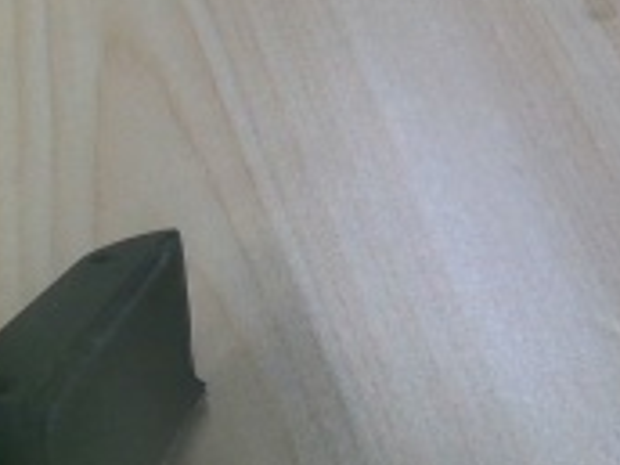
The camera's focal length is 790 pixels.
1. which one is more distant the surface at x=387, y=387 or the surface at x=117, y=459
surface at x=387, y=387
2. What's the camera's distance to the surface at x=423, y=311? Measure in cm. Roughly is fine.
11
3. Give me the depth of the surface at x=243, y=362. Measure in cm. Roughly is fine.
11
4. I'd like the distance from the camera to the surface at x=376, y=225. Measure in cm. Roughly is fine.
11
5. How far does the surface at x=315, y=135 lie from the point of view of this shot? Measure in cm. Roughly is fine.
12
